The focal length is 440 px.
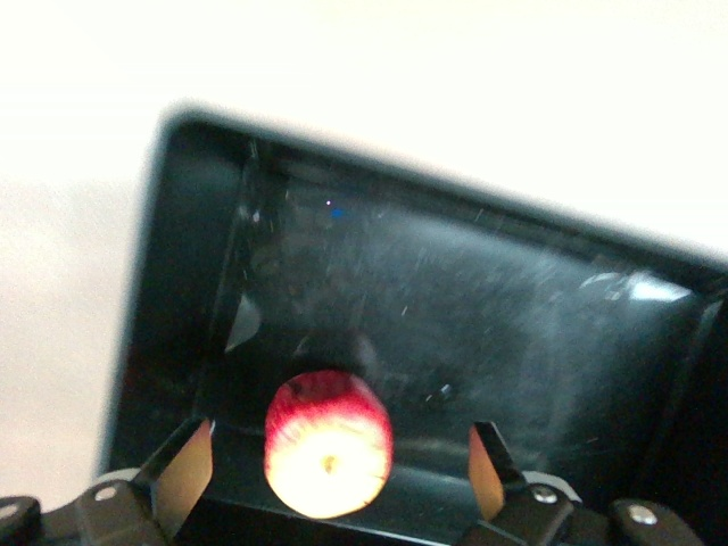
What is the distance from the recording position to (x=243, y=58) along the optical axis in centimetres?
24.1

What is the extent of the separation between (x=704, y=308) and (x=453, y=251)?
0.16 meters

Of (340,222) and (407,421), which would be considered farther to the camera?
(407,421)

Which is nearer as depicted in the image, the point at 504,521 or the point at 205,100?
the point at 504,521

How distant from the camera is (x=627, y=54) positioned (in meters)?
0.25

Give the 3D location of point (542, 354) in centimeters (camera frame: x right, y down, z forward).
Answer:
(10.9, 4.8, 27.4)

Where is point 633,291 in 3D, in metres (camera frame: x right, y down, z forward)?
(0.163, 0.009, 0.268)

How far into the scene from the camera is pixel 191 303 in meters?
0.22

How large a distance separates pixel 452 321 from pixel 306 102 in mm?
153

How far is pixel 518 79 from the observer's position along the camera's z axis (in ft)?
0.81

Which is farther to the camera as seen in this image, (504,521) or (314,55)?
(314,55)

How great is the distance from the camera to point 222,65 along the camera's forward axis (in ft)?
0.79

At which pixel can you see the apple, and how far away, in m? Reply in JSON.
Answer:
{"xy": [328, 441], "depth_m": 0.221}

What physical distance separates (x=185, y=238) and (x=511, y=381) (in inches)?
8.15

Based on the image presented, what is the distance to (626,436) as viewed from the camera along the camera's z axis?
0.29 meters

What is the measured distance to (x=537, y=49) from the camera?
0.24 m

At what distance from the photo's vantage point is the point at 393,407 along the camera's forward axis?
10.93 inches

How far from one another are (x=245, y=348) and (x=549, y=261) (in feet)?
0.63
